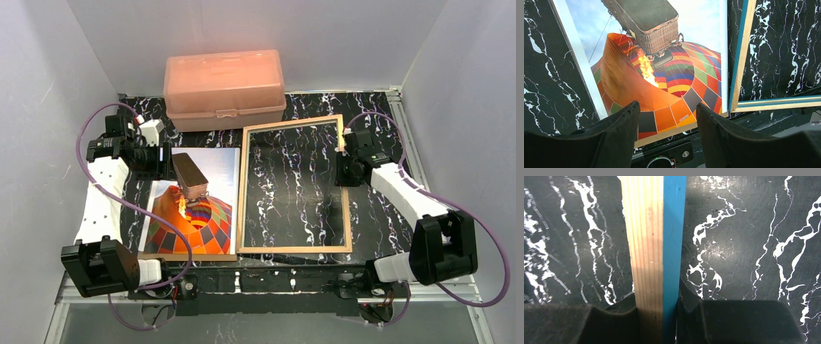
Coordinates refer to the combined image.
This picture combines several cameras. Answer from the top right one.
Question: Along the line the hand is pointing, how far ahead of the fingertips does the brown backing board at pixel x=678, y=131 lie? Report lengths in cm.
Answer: The brown backing board at pixel x=678, y=131: 7.2 centimetres.

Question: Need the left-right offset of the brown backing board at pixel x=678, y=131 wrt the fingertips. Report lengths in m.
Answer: I'd say 0.024 metres to the right.

